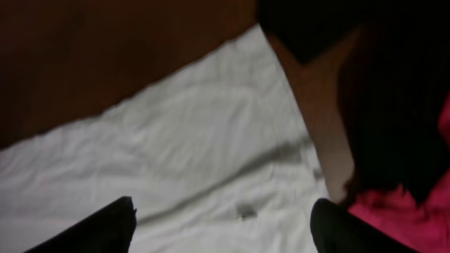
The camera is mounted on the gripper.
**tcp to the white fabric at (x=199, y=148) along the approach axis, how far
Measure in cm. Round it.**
15 centimetres

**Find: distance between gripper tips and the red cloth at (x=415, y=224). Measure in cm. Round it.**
21 centimetres

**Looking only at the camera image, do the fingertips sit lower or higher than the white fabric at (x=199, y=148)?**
Lower

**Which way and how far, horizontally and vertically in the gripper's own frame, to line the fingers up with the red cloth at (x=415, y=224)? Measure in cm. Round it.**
Right: 17 centimetres, then down: 9 centimetres

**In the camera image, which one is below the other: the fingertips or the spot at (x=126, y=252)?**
The spot at (x=126, y=252)

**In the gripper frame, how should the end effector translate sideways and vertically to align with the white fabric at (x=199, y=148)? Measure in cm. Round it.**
Left: 3 centimetres, then down: 6 centimetres

